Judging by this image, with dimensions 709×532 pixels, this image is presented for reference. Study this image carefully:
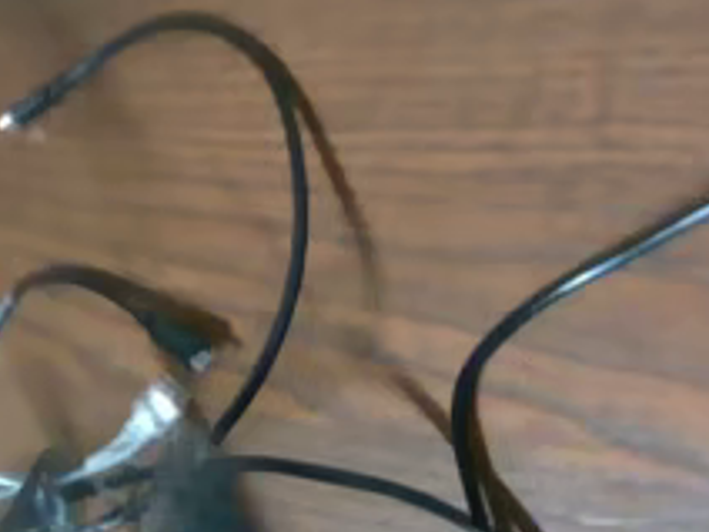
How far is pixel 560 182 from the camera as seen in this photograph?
1.039 ft

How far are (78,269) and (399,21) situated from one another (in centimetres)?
14.8

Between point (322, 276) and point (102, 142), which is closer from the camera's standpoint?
point (322, 276)

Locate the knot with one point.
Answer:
(102,480)

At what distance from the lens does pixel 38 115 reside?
0.413 metres

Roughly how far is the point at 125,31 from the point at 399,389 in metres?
0.168

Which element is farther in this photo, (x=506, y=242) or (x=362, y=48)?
(x=362, y=48)

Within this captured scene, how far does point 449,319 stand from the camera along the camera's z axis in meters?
0.328

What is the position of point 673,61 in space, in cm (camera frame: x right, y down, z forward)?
(8.1, -5.4, 30.6)

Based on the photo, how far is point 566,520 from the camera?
0.308 m

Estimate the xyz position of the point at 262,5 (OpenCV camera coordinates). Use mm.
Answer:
(-31, -89, 368)

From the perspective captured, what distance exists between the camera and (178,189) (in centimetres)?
37.7

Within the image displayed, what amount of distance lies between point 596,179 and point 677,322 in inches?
1.65

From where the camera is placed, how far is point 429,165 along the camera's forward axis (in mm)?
335

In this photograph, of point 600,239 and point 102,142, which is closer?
point 600,239

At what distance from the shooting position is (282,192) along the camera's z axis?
14.06 inches

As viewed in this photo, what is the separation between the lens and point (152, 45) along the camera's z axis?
388 mm

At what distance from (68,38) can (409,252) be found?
168 millimetres
